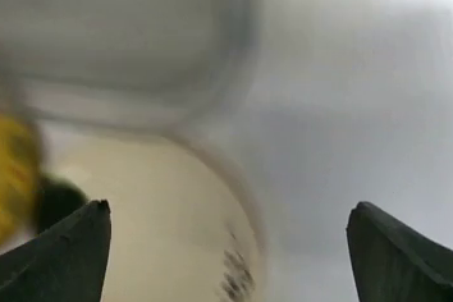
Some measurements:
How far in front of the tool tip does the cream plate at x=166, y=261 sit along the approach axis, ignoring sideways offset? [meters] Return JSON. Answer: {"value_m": 0.063}
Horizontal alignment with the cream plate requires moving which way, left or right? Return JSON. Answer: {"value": "left"}
